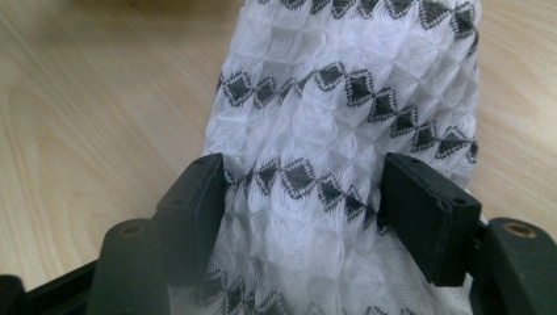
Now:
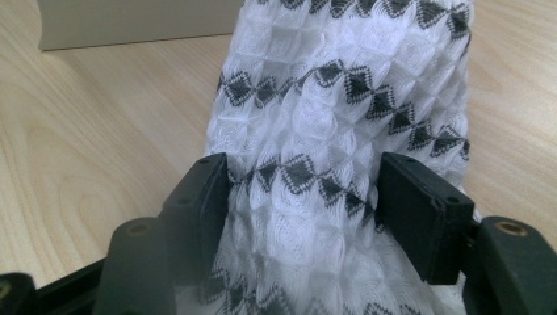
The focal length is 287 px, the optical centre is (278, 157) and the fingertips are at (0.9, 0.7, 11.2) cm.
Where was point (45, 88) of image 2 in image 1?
[57, 97]
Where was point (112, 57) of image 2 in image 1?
[119, 58]
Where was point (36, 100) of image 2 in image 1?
[47, 108]
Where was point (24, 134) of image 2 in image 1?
[36, 146]
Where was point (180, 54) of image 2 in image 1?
[184, 53]
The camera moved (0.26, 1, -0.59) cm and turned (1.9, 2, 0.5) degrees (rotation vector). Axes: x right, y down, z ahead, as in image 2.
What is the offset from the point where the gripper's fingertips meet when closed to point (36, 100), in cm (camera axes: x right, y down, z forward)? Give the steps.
In image 1: (47, 108)
Lens distortion: small
Corrected for the turn = (47, 108) rotated by (-1.9, -2, -0.5) degrees = (31, 119)
Parallax in y = 119 − 100 = 19 px
Pixels from centre = 119 − 157 = -38 px
Depth = (focal length × move down − pixels from centre × move ahead) ÷ parallax = (287 × 1 − (-38) × (-0.59)) ÷ 19 = (287 − 22.42) ÷ 19 = 264.58 ÷ 19 = 13.9 cm
Right of the camera ≈ -11.9 cm
Down from the camera ≈ -2.8 cm
Offset = (right, down, depth) − fingertips = (-11.9, -2.8, 13.9) − (0.9, 0.7, 11.2) = (-12.8, -3.5, 2.7) cm
Between the fingers? no
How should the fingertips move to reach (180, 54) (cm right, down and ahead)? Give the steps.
In image 1: (184, 53)
Lens distortion: small
Corrected for the turn = (184, 53) rotated by (-1.9, -2, -0.5) degrees = (173, 63)
Parallax in y = 63 − 54 = 9 px, too small to triangulate
Estimated depth ≈ 15.3 cm
Right of the camera = (x − centre x) × depth ÷ focal length = (180 − 278) × 15.3 ÷ 287 = -5.2 cm
Down from the camera = (y − centre y) × depth ÷ focal length = (54 − 157) × 15.3 ÷ 287 = -5.5 cm
Offset = (right, down, depth) − fingertips = (-5.2, -5.5, 15.3) − (0.9, 0.7, 11.2) = (-6.1, -6.2, 4.1) cm
Between the fingers? no
